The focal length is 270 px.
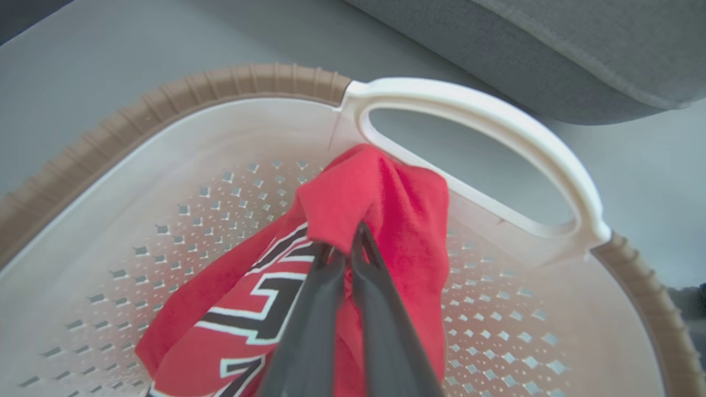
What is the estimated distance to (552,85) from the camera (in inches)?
8.15

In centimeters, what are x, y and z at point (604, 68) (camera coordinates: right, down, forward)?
(18.0, -8.8, 18.1)

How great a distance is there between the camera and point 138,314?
0.15 m

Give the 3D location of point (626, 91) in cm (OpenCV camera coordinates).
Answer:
(20.2, -7.5, 18.6)

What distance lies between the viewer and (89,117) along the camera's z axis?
0.24 metres

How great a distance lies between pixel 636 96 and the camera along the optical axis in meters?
0.19

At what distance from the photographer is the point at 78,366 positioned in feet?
0.43

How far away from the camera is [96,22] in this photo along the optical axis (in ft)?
0.93

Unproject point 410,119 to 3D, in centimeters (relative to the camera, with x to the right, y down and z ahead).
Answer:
(6.8, -8.4, 30.9)

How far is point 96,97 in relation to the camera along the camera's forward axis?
25.2 cm

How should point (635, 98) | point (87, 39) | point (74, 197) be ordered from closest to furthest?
point (74, 197) < point (635, 98) < point (87, 39)

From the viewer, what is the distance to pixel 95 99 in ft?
0.82

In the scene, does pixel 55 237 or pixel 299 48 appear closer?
pixel 55 237

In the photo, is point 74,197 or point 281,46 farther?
point 281,46

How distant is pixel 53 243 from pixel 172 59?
0.26 metres

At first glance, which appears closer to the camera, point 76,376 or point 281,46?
point 76,376

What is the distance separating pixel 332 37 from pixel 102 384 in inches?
14.39

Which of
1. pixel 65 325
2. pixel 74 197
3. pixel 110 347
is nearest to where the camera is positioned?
pixel 74 197

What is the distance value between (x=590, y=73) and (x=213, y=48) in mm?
357

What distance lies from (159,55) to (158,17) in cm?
5.9

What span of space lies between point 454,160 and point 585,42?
152 mm

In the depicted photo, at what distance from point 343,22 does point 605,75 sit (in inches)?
10.74

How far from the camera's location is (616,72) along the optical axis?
7.04 inches
